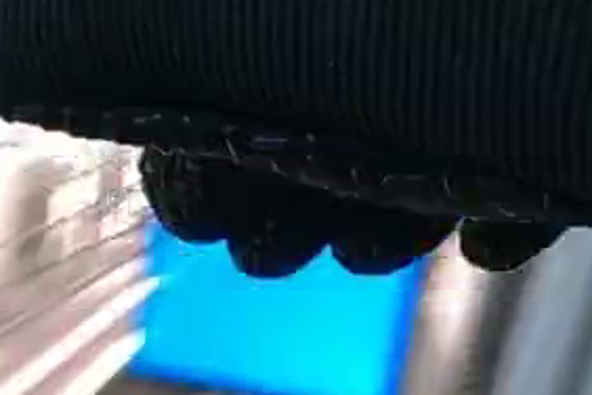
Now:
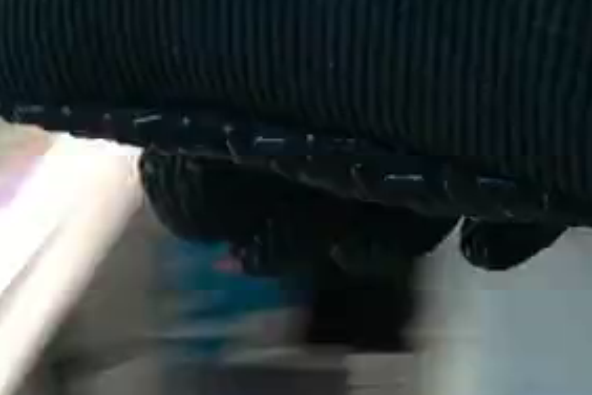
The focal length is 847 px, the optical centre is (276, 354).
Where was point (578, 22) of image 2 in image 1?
on the gripper
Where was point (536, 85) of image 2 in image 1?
on the gripper
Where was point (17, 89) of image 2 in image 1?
on the gripper
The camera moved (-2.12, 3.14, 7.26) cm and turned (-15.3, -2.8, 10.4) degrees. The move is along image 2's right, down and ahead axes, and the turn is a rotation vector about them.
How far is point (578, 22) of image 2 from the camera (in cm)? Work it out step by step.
Match in image 1: it moves with the camera, so can't triangulate
Estimated depth ≈ 5.8 cm
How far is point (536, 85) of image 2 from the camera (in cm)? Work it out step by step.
Match in image 1: it moves with the camera, so can't triangulate
Estimated depth ≈ 6.0 cm
